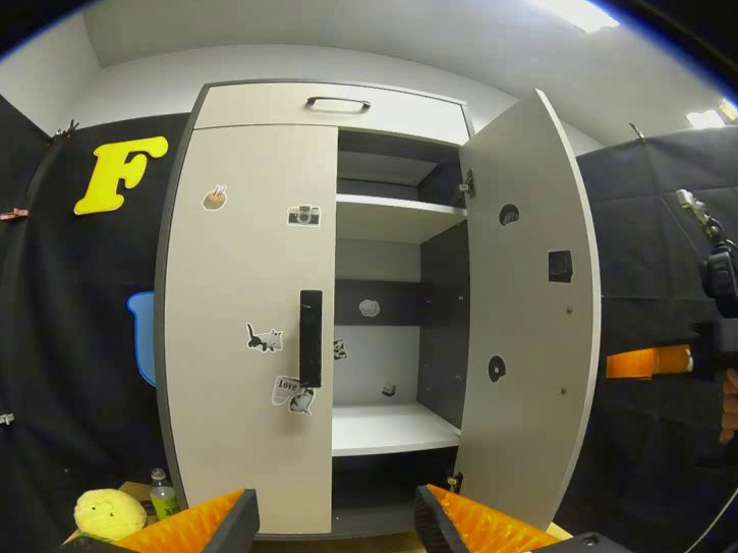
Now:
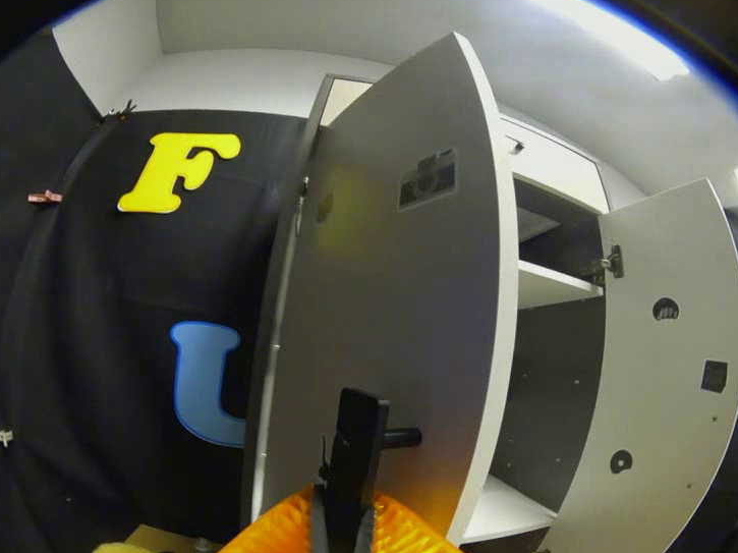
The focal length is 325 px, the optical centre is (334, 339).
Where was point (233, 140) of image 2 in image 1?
[161, 141]
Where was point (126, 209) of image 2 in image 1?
[81, 212]
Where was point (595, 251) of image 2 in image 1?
[458, 179]
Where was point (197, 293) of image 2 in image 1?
[145, 269]
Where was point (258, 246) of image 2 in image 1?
hidden
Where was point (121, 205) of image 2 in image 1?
[77, 210]
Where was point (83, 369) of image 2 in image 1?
[64, 347]
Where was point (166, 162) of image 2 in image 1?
[108, 168]
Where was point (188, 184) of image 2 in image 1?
[128, 184]
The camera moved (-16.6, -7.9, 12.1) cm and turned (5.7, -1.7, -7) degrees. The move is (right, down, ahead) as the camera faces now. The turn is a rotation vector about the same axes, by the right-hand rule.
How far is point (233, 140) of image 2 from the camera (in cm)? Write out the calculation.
In image 1: (161, 141)
Lens distortion: too large to triangulate
Depth by eye ≈ 71.9 cm
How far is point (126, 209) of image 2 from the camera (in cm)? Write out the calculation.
In image 1: (81, 212)
Lens distortion: too large to triangulate
Depth by eye ≈ 65.4 cm
